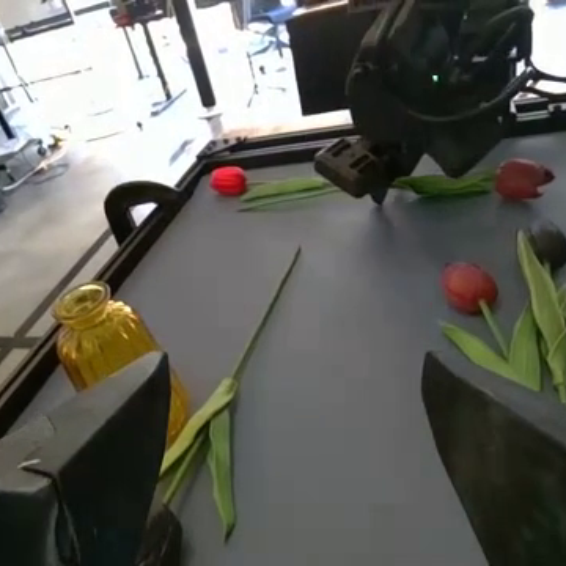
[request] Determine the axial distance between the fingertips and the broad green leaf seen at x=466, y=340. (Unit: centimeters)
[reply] Close to 21.2 cm.
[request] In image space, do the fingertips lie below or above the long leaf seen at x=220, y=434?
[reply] In the picture, the fingertips are above the long leaf seen at x=220, y=434.
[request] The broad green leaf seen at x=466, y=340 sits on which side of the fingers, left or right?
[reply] Should be right.
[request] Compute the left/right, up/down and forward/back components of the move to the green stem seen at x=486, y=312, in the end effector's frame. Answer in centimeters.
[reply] The hand-frame displacement from the fingertips to the green stem seen at x=486, y=312 is 15.3 cm right, 8.0 cm down and 22.8 cm forward.
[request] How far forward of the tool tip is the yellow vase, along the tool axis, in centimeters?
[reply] Approx. 17.0 cm.
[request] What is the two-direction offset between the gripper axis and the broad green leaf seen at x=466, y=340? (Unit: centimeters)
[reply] It's 13.5 cm right and 9.4 cm down in the gripper's frame.
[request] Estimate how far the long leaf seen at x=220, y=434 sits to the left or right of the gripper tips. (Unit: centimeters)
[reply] Best guess: 2.8 cm left.
